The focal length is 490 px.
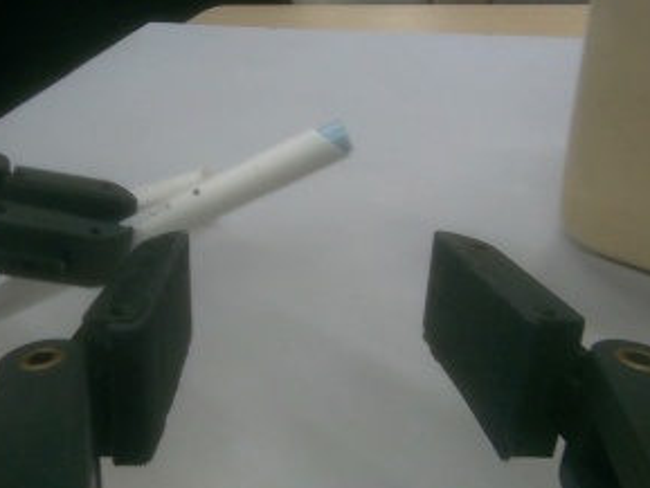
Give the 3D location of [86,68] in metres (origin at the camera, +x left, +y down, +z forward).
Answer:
(0.249, -0.184, 0.480)

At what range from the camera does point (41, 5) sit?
953 millimetres

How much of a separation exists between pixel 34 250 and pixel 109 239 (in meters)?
0.022

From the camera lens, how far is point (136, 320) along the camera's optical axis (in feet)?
0.215

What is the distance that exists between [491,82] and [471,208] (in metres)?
0.116

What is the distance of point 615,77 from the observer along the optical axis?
149 mm

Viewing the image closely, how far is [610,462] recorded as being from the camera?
65 millimetres

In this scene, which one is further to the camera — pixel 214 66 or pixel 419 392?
pixel 214 66

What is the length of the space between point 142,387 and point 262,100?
31.7 centimetres

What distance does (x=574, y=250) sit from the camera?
0.689ft

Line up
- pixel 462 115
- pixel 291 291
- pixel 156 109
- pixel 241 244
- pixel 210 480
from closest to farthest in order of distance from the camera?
1. pixel 210 480
2. pixel 291 291
3. pixel 241 244
4. pixel 462 115
5. pixel 156 109

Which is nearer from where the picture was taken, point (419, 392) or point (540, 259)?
point (419, 392)

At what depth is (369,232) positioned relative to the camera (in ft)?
0.782

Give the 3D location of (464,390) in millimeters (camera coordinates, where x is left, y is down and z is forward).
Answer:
(-24, 26, 90)

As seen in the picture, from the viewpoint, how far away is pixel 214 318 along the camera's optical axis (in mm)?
218

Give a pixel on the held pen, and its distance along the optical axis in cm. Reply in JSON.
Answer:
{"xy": [241, 185], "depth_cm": 15.0}

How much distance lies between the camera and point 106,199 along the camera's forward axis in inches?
6.04

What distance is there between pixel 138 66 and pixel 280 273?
0.335m
